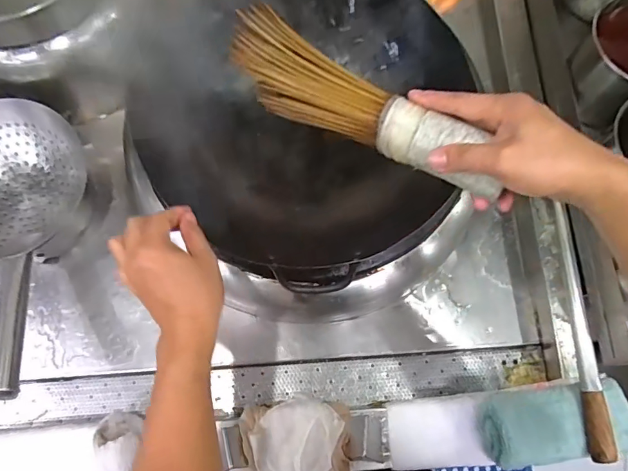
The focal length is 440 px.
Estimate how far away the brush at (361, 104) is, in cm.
41.9
